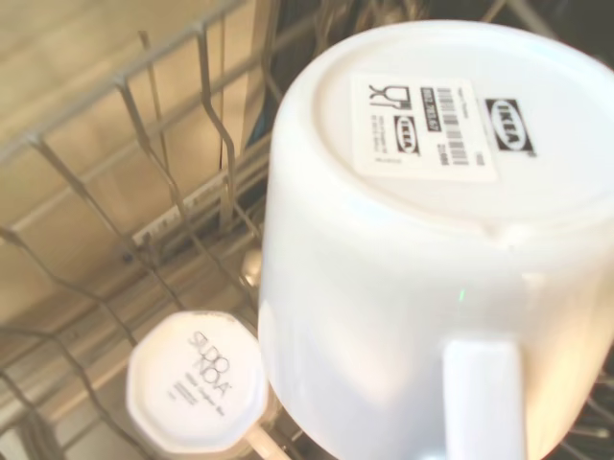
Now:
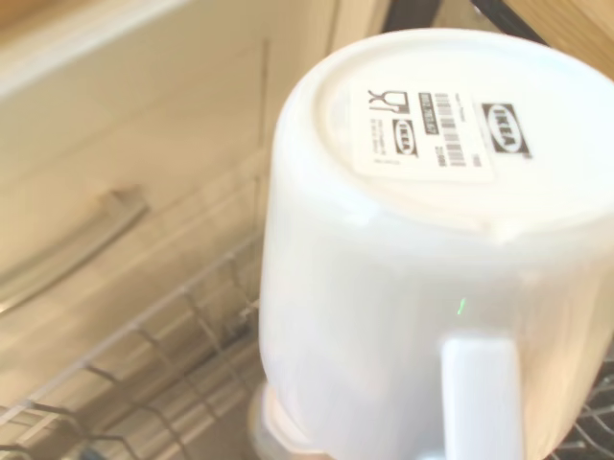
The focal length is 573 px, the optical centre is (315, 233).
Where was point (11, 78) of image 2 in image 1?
out of view
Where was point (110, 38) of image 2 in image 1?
out of view
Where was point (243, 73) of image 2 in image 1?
out of view
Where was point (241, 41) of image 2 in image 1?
out of view
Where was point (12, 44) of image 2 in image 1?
out of view
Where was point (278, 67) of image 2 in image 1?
out of view
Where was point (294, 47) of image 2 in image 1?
out of view
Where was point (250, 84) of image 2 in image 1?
out of view
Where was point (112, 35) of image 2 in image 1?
out of view
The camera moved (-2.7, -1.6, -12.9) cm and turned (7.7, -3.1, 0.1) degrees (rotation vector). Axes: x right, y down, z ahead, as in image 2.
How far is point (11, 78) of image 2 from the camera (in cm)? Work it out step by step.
Same point in image 1: out of view, so can't triangulate
Depth ~ 24.2 cm
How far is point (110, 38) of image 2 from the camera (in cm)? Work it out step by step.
Same point in image 1: out of view, so can't triangulate
Depth ~ 25.9 cm
